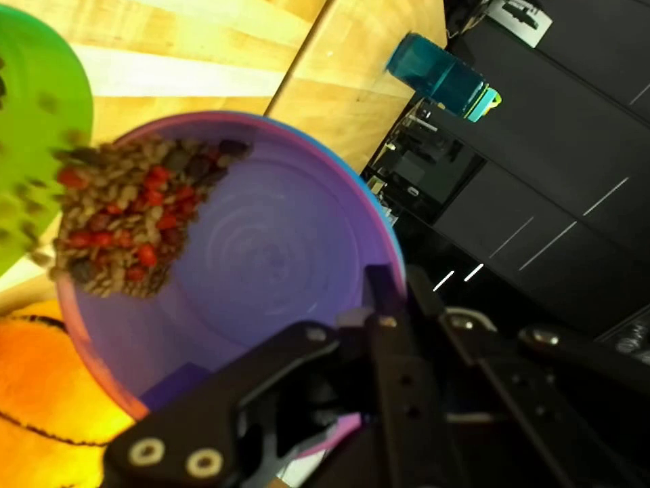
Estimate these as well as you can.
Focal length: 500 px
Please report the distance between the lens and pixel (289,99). 550 mm
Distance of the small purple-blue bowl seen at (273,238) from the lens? 194 mm
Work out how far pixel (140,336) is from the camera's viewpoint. 183 mm
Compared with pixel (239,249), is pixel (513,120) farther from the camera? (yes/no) Yes
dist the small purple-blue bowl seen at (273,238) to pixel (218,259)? 24 mm
